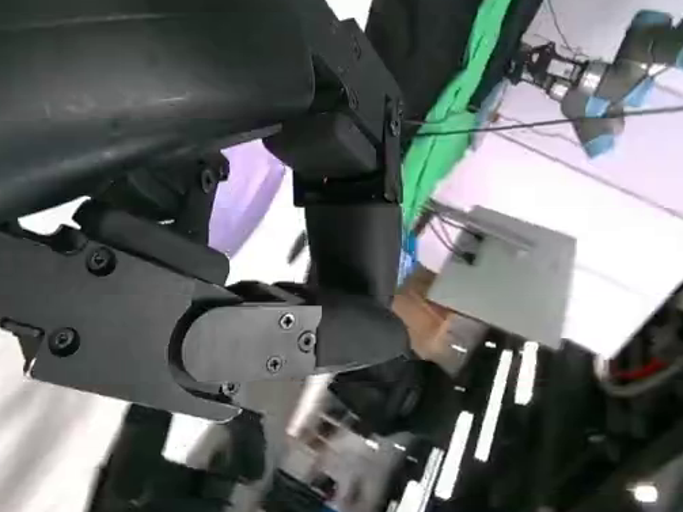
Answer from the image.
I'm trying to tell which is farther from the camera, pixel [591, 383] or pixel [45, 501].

pixel [591, 383]

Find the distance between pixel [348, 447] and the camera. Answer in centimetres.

569cm

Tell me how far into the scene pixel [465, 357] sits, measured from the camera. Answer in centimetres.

616cm

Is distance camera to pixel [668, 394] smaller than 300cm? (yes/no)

no

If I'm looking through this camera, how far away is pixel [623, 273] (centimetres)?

218cm

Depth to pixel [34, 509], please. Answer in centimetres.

39cm

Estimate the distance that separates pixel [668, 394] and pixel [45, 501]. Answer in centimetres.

441cm

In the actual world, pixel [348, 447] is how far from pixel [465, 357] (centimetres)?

166cm

